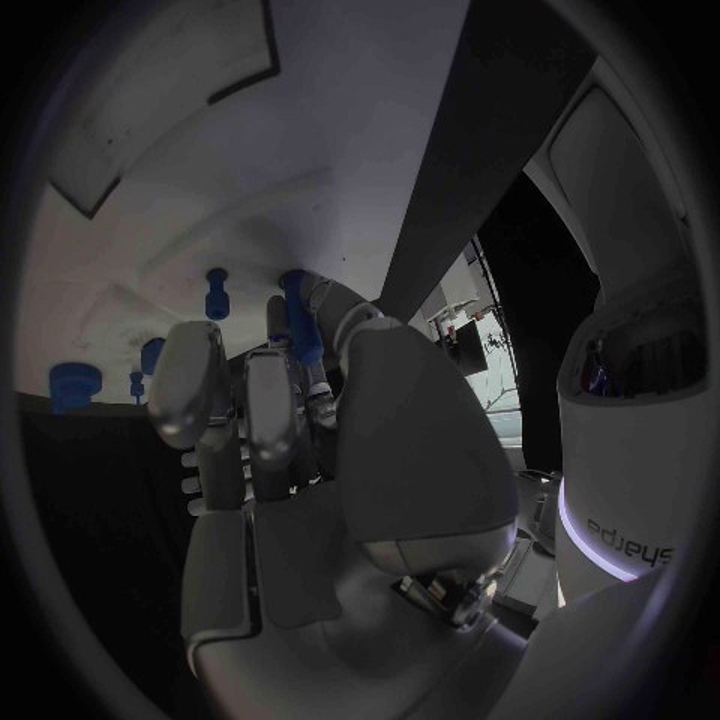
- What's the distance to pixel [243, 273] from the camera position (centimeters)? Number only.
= 10.5
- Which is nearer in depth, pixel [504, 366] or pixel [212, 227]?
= pixel [212, 227]
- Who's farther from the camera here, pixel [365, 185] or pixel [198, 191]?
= pixel [365, 185]
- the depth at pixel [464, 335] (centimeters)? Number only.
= 165.0
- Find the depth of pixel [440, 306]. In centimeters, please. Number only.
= 156.3
